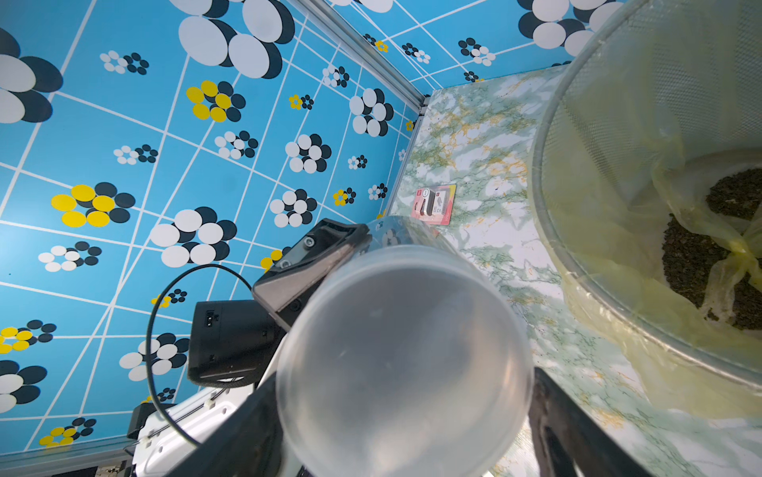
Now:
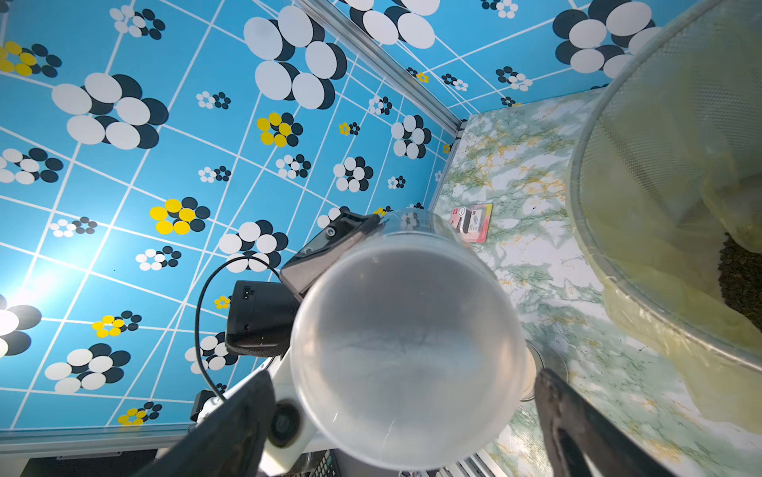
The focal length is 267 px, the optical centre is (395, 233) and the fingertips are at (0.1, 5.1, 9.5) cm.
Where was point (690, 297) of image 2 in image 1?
[646, 290]
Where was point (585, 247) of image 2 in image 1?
[546, 239]
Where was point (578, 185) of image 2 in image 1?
[540, 172]
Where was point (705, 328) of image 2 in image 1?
[663, 327]
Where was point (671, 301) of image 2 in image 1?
[630, 297]
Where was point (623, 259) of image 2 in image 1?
[584, 251]
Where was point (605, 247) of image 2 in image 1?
[566, 239]
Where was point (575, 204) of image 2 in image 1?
[537, 192]
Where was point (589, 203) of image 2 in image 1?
[550, 191]
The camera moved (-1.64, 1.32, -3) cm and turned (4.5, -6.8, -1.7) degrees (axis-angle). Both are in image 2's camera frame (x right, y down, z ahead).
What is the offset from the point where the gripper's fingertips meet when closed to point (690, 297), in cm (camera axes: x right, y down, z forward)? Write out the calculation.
Same point in image 1: (646, 290)
Lens distortion: small
Corrected for the turn = (646, 290) rotated by (-4.5, 6.8, 1.7) degrees = (718, 331)
Shift in y = 331 − 297 = 34 px
Pixels from centre = 331 − 233 = 98 px
Depth = (focal length × move down − pixels from centre × move ahead) ÷ shift = (267 × 1.32 − 98 × (-3)) ÷ 34 = (352.44 − (-294)) ÷ 34 = 646.44 ÷ 34 = 19.0 cm
Right of the camera ≈ 21.1 cm
Down from the camera ≈ 4.3 cm
Offset = (right, down, depth) − fingertips = (21.1, 4.3, 19.0) − (0.1, 5.1, 9.5) = (21.0, -0.8, 9.5) cm
If I closed now, would that point be between the fingertips? no
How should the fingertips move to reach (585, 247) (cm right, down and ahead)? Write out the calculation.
Same point in image 1: (546, 239)
Lens distortion: small
Corrected for the turn = (546, 239) rotated by (-4.5, 6.8, 1.7) degrees = (592, 267)
Shift in y = 267 − 247 = 20 px
Pixels from centre = 267 − 233 = 34 px
Depth = (focal length × move down − pixels from centre × move ahead) ÷ shift = (267 × 1.32 − 34 × (-3)) ÷ 20 = (352.44 − (-102)) ÷ 20 = 454.44 ÷ 20 = 22.7 cm
Right of the camera = (x − centre x) × depth ÷ focal length = (585 − 395) × 22.7 ÷ 267 = 16.2 cm
Down from the camera = (y − centre y) × depth ÷ focal length = (247 − 233) × 22.7 ÷ 267 = 1.2 cm
Offset = (right, down, depth) − fingertips = (16.2, 1.2, 22.7) − (0.1, 5.1, 9.5) = (16.1, -3.9, 13.2) cm
If I closed now, would that point be between the fingertips? no
